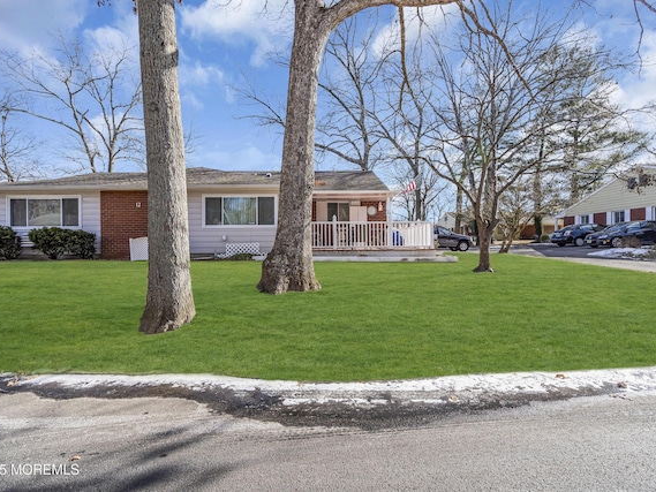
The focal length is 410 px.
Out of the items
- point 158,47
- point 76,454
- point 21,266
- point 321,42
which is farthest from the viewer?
point 21,266

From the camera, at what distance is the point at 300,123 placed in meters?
7.64

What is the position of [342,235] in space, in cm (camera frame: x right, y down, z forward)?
(58, -40, 1584)

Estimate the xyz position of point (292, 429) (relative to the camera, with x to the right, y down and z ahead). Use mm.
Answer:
(-248, 1279, 2882)

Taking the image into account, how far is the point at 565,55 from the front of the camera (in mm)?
9554

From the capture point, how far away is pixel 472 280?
9.13 meters

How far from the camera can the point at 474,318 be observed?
565 centimetres

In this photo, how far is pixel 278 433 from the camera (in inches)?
111

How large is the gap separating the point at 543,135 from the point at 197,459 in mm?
9980

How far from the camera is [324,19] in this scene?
7.67 m

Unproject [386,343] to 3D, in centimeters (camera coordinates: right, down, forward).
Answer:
(66, 111, 464)

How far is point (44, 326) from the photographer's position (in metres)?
5.38

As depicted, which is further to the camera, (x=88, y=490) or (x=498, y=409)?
(x=498, y=409)

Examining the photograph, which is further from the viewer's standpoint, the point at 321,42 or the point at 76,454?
the point at 321,42

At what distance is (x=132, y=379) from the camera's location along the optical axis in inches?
149

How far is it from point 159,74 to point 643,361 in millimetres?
6327

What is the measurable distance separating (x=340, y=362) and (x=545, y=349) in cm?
221

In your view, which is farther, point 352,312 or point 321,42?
point 321,42

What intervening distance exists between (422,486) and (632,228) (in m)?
28.4

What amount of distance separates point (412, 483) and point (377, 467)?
232 mm

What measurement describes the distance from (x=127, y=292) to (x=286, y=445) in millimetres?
6199

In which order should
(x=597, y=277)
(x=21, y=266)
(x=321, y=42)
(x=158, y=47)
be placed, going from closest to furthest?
(x=158, y=47), (x=321, y=42), (x=597, y=277), (x=21, y=266)

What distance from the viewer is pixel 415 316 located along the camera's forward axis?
581cm
